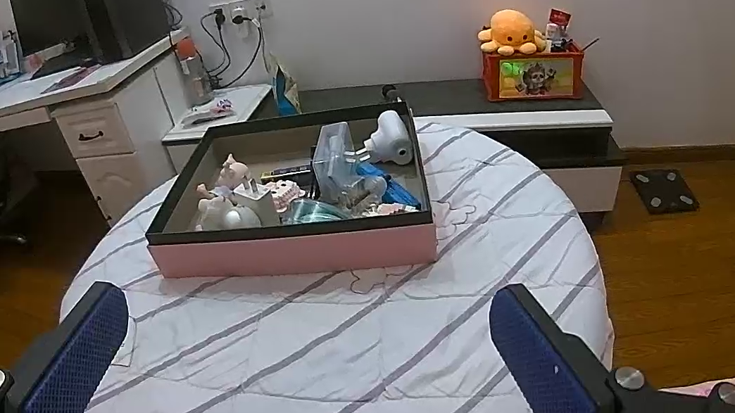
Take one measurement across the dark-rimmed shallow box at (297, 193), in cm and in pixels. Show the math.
Actual size: about 29.9 cm
Edges: (160, 207), (425, 181)
Apparent size = sqrt((425 - 160)^2 + (207 - 181)^2) = 266 px
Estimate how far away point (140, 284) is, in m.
0.427
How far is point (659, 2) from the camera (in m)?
1.099
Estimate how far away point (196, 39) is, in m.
1.636
